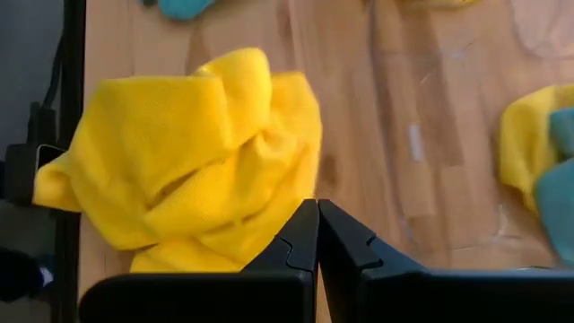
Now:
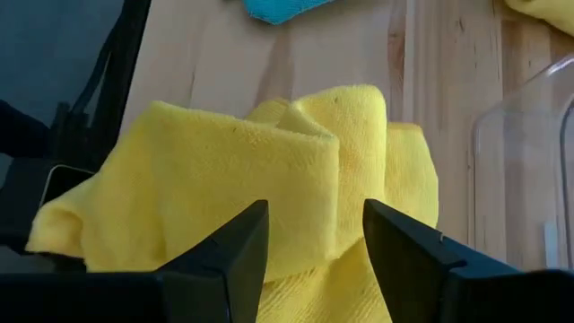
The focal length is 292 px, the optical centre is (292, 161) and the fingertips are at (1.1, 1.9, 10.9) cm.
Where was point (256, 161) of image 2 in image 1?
[173, 99]
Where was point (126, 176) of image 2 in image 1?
[94, 133]
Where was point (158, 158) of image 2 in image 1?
[112, 113]
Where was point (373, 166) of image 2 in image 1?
[258, 97]
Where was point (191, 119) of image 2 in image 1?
[130, 83]
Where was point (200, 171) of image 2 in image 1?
[140, 113]
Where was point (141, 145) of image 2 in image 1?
[100, 109]
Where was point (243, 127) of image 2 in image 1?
[162, 81]
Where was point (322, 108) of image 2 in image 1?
[219, 66]
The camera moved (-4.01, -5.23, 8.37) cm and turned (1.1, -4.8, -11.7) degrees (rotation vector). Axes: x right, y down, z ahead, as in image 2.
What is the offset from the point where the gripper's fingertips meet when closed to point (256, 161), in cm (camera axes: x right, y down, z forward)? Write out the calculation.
In image 1: (173, 99)
Lens distortion: small
With the camera's turn undone = (173, 99) rotated by (-1.1, 4.8, 11.7) degrees = (215, 87)
Shift in y = 87 - 161 = -74 px
Pixels from centre = 87 - 161 = -74 px
Depth = (focal length × move down - pixels from centre × move ahead) / shift = (292 × (-5.23) - (-74) × 8.37) / (-74) = (-1527.16 - (-619.38)) / (-74) = -907.78 / (-74) = 12.3 cm
Right of the camera = (x - centre x) × depth / focal length = (256 - 292) × 12.3 / 292 = -1.5 cm
Down from the camera = (y - centre y) × depth / focal length = (161 - 161) × 12.3 / 292 = 0.0 cm
From the fingertips = (right, down, depth) - fingertips = (-1.5, 0.0, 12.3) - (1.1, 1.9, 10.9) = (-2.6, -1.9, 1.4) cm
Is that point where the fingertips would close? no
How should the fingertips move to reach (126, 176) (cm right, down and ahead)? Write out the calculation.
In image 1: (94, 133)
Lens distortion: small
With the camera's turn undone = (94, 133) rotated by (-1.1, 4.8, 11.7) degrees = (137, 105)
Shift in y = 105 - 176 = -71 px
Pixels from centre = 105 - 161 = -56 px
Depth = (focal length × move down - pixels from centre × move ahead) / shift = (292 × (-5.23) - (-56) × 8.37) / (-71) = (-1527.16 - (-468.72)) / (-71) = -1058.44 / (-71) = 14.9 cm
Right of the camera = (x - centre x) × depth / focal length = (126 - 292) × 14.9 / 292 = -8.5 cm
Down from the camera = (y - centre y) × depth / focal length = (176 - 161) × 14.9 / 292 = 0.8 cm
From the fingertips = (right, down, depth) - fingertips = (-8.5, 0.8, 14.9) - (1.1, 1.9, 10.9) = (-9.6, -1.1, 4.0) cm
Is that point where the fingertips would close? no
